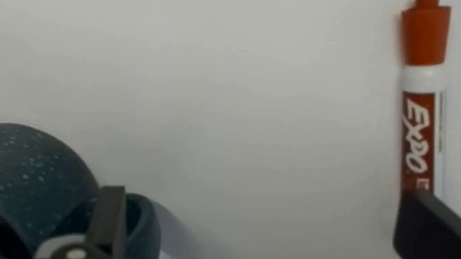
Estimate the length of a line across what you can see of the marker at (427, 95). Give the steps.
Actual size ≈ 1.8 cm
Edge pixels: (402, 94), (444, 96)
Size in the image = √((444 − 402)² + (96 − 94)²) = 42 px
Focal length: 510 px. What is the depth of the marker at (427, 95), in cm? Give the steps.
Distance from the camera = focal length × actual size ÷ size in the image = 510 × 1.8 ÷ 42 = 21.9 cm
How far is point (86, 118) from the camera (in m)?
0.260
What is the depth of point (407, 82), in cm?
23.0
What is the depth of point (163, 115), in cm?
25.4
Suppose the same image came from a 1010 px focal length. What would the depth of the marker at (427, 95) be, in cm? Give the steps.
Distance from the camera = focal length × actual size ÷ size in the image = 1010 × 1.8 ÷ 42 = 43.3 cm
